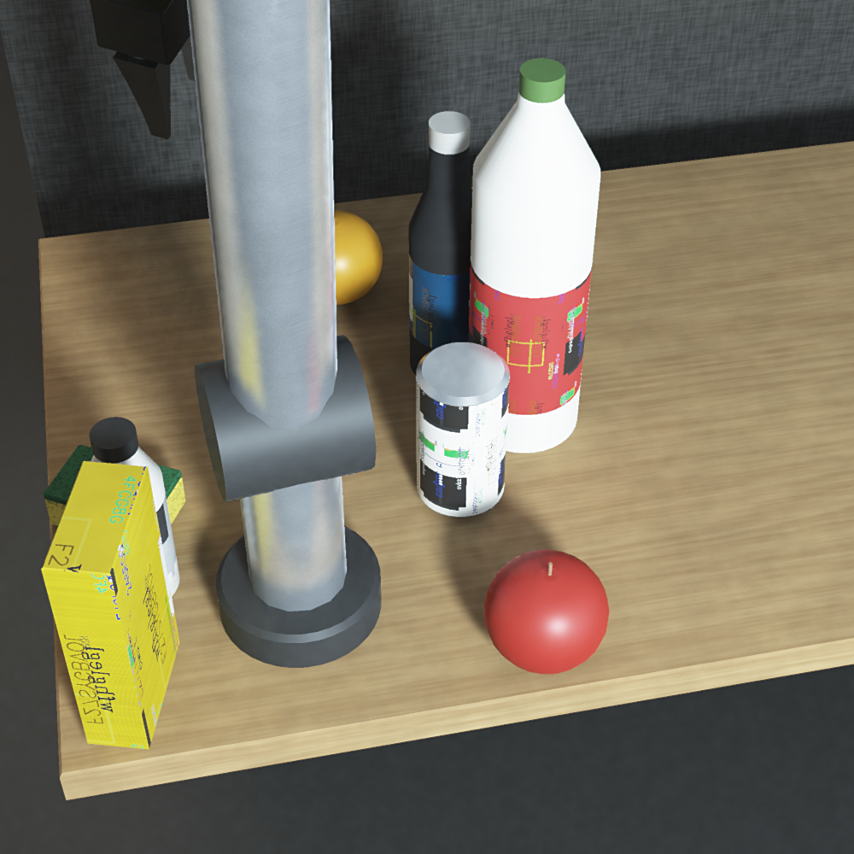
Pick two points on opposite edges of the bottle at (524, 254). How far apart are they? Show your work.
Actual size ≈ 8.6 cm
Edge pixels: (471, 252), (592, 258)
Size in the image = √((592 - 471)² + (258 - 252)²) = 121 px
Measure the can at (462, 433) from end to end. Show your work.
Actual size ≈ 13.2 cm
Edge pixels: (462, 342), (462, 517)
Size in the image = 517 - 342 = 175 px
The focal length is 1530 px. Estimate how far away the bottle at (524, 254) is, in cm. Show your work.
Distance from the camera = focal length · actual size / size in the image = 1530 · 8.6 / 121 = 108.7 cm
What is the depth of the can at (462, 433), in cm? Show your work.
Distance from the camera = focal length · actual size / size in the image = 1530 · 13.2 / 175 = 115.4 cm
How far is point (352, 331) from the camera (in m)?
1.291
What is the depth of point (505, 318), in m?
1.099
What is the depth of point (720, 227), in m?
1.396
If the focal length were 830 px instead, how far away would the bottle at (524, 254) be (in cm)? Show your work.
Distance from the camera = focal length · actual size / size in the image = 830 · 8.6 / 121 = 59.0 cm
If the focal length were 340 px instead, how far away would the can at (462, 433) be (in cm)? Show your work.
Distance from the camera = focal length · actual size / size in the image = 340 · 13.2 / 175 = 25.6 cm
